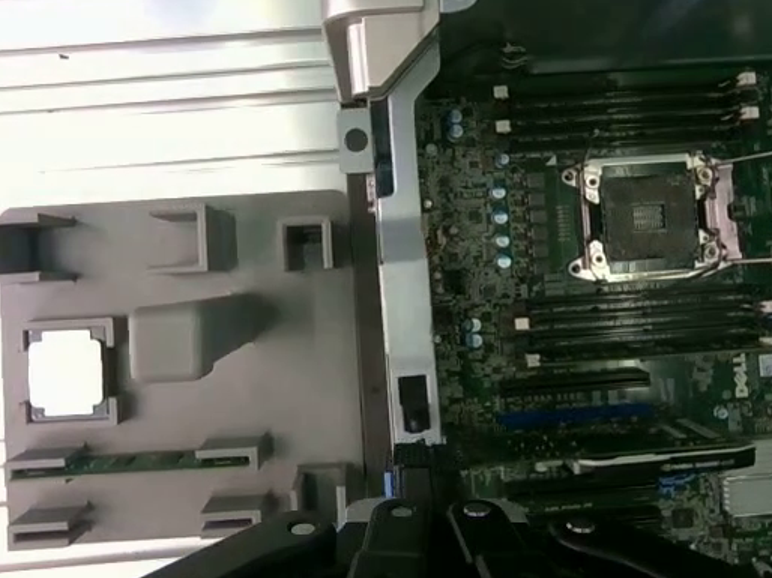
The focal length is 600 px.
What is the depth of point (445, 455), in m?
0.155
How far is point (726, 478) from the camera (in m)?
0.351
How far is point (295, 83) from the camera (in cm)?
37.8
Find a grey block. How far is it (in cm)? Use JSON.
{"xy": [14, 240], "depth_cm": 34.5}
